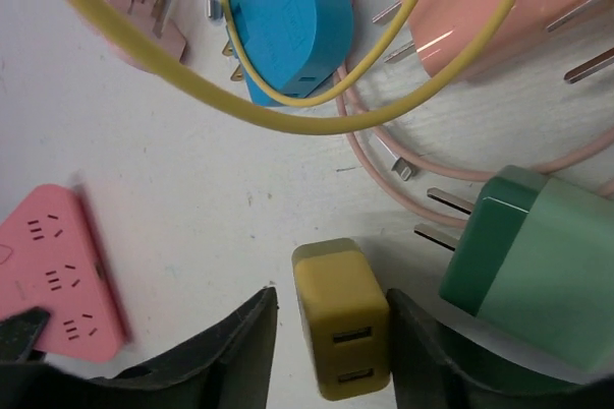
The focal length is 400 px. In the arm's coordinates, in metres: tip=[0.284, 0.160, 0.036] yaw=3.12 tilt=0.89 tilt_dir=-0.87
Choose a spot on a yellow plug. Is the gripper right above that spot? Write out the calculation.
Yellow plug: pixel (344, 307)
Spot straight below the gripper: (330, 298)
Offset right in the picture ≈ 0.020 m
Offset up in the picture ≈ 0.007 m, ignoring height (the point only appears below the landing spot because of the viewpoint)
Picture right, in the arm's axes = (cos(yaw), sin(yaw)) = (cos(3.12), sin(3.12)) = (-1.000, 0.022)
Picture up, in the arm's axes = (-sin(yaw), cos(yaw)) = (-0.022, -1.000)
Move = offset right × picture right + offset up × picture up = 0.020 × (-1.000, 0.022) + 0.007 × (-0.022, -1.000) = (-0.020, -0.007) m
Target = tip + move = (0.284, 0.160) + (-0.020, -0.007) = (0.264, 0.153) m
Distance to move = √((-0.020)² + (-0.007)²) = 0.021 m
Lined up (within 0.02 m)? 0.021 ≥ 0.02, so no
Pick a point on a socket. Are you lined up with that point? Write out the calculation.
Socket: pixel (51, 267)
Spot straight below the gripper: (330, 298)
Offset right in the picture ≈ -0.273 m
Offset up in the picture ≈ -0.037 m, ignoring height (the point only appears above the landing spot because of the viewpoint)
Picture right, in the arm's axes = (cos(yaw), sin(yaw)) = (cos(3.12), sin(3.12)) = (-1.000, 0.022)
Picture up, in the arm's axes = (-sin(yaw), cos(yaw)) = (-0.022, -1.000)
Move = offset right × picture right + offset up × picture up = -0.273 × (-1.000, 0.022) + (-0.037) × (-0.022, -1.000) = (0.274, 0.031) m
Target = tip + move = (0.284, 0.160) + (0.274, 0.031) = (0.558, 0.191) m
Distance to move = √(0.274² + 0.031²) = 0.276 m
Lined up (within 0.02 m)? 0.276 ≥ 0.02, so no
